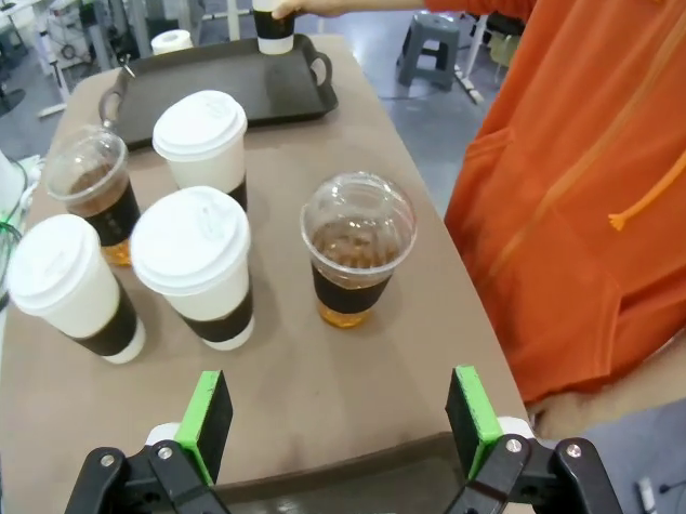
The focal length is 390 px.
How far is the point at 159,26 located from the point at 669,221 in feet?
9.124

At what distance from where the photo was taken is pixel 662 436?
114.9 cm

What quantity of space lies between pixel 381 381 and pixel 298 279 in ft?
0.475

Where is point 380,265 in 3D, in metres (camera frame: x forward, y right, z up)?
(0.281, 0.027, -0.006)

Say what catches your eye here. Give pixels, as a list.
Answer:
- clear cup [357, 247]

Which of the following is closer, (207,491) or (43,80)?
(207,491)

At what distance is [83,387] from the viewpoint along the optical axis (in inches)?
13.42

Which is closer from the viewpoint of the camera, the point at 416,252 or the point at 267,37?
the point at 416,252

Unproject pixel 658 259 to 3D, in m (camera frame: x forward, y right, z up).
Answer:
(0.270, 0.282, 0.000)

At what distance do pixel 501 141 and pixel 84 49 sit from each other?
3075 mm

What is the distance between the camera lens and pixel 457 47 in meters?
2.026

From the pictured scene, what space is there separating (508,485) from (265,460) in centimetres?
30.7

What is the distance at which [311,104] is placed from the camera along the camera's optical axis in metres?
0.611

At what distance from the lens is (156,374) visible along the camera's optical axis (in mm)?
360

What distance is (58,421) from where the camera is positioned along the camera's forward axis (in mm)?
316

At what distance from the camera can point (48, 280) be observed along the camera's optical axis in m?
0.225

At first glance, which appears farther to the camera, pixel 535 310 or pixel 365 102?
pixel 365 102

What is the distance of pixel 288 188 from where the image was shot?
50.8 cm
